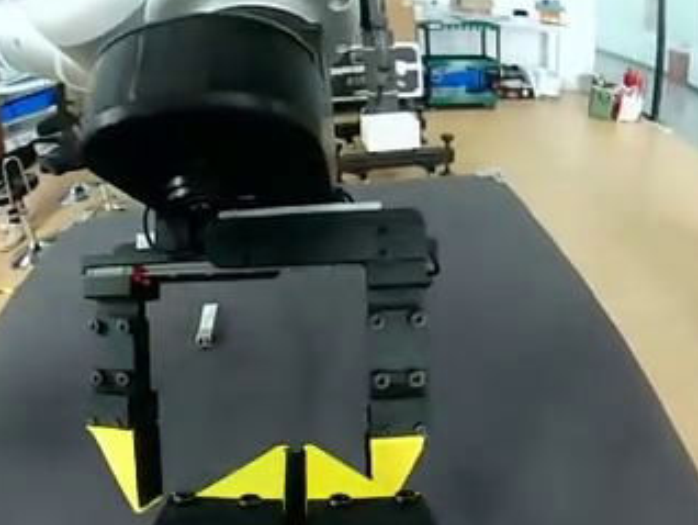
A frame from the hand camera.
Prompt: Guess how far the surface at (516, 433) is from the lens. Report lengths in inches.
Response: 11.7 inches

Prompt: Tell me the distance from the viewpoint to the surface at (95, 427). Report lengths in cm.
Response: 15.4 centimeters

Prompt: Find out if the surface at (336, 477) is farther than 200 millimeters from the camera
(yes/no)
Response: no

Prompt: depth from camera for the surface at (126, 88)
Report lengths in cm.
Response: 9.5 centimeters

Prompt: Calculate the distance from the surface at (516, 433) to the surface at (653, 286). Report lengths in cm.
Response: 162.9 centimeters

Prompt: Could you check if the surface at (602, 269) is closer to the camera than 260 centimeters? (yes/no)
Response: yes

